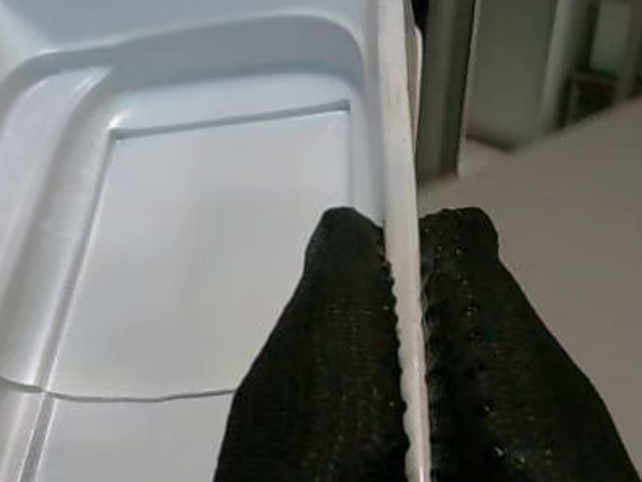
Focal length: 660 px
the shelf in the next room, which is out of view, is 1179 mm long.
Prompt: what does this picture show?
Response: it shows a close-up of a gripper's two black fingers around the edge of a white plastic container.

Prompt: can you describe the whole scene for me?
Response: two dark gripper fingers are on either side of the rim of a white plastic container, which fills the left side of the view. a plain, pale surface is on the right, with a blurry, darker background behind it. there's a thin line running across the lower part of the container.

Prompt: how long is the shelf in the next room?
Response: the shelf in the next room is 1179 mm long.

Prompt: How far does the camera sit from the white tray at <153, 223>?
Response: That's 143 mm.

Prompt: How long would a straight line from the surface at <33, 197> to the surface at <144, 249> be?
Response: Roughly 27 mm in a straight line.

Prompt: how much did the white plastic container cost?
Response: i can't tell what it cost from a photo.

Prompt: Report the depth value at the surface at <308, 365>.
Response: Around 64 mm.

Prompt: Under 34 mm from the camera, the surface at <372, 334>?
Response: no

